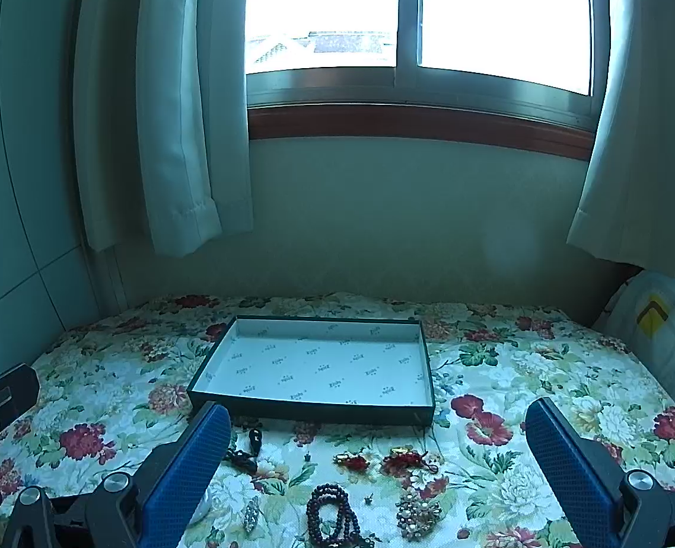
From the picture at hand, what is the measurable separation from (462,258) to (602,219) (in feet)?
1.092

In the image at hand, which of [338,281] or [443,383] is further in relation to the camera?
[338,281]

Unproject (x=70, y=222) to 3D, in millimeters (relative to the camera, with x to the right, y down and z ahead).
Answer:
(-701, -149, 758)

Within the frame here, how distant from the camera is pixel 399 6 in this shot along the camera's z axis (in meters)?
0.682

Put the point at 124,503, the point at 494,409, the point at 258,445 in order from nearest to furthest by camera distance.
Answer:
the point at 124,503 → the point at 258,445 → the point at 494,409

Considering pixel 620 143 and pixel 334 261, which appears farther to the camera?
pixel 334 261

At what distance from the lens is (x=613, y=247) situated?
57.6cm

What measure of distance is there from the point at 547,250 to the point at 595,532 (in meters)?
0.844

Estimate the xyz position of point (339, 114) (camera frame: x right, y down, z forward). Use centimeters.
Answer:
(-0.2, -33.2, 70.7)

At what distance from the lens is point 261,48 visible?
2.606 feet

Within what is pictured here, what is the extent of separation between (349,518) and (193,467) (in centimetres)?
28.9

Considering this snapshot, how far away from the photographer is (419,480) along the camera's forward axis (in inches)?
13.65

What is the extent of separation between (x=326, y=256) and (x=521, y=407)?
21.05 inches

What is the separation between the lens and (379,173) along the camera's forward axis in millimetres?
752

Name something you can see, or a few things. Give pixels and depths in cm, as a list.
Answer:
- jewelry (334,517): 31.0 cm
- tray (315,410): 43.1 cm

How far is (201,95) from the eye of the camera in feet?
1.998

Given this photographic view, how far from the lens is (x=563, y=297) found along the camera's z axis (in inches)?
31.70

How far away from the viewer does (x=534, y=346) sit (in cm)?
57.0
